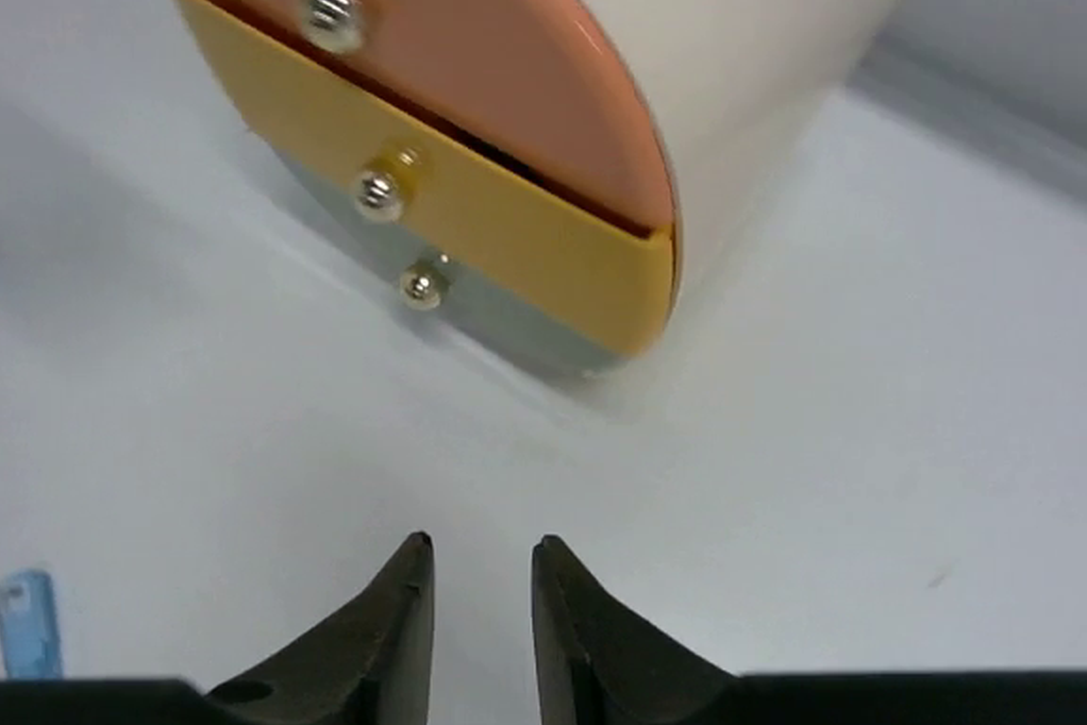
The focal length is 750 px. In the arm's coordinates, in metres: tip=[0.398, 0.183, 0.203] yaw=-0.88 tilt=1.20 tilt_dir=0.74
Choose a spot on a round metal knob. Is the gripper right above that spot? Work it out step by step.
Round metal knob: pixel (329, 12)
Going straight down, the gripper lands at: (547, 641)
Gap right in the picture: about -0.044 m
Gap up in the picture: about 0.156 m
Picture right, in the arm's axes = (cos(yaw), sin(yaw)) = (cos(-0.88), sin(-0.88)) = (0.637, -0.771)
Picture up, in the arm's axes = (-sin(yaw), cos(yaw)) = (0.771, 0.637)
Move = gap right * picture right + gap up * picture up = -0.044 * (0.637, -0.771) + 0.156 * (0.771, 0.637) = (0.092, 0.133) m
New position = tip + move = (0.398, 0.183) + (0.092, 0.133) = (0.490, 0.316) m
Distance to move = sqrt(0.092^2 + 0.133^2) = 0.162 m
Lined up (within 0.02 m)? 0.162 >= 0.02, so no
